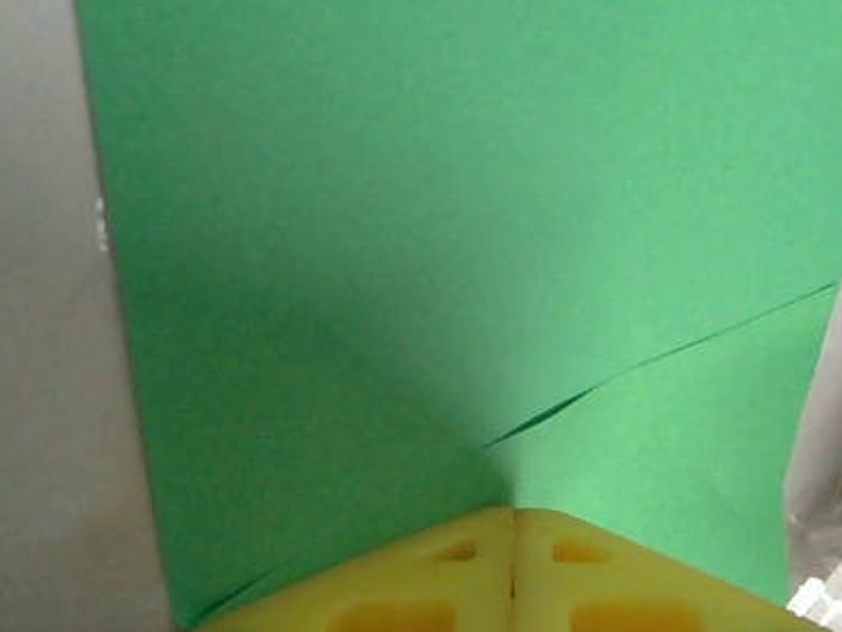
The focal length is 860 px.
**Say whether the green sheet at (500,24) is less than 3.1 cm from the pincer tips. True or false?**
False

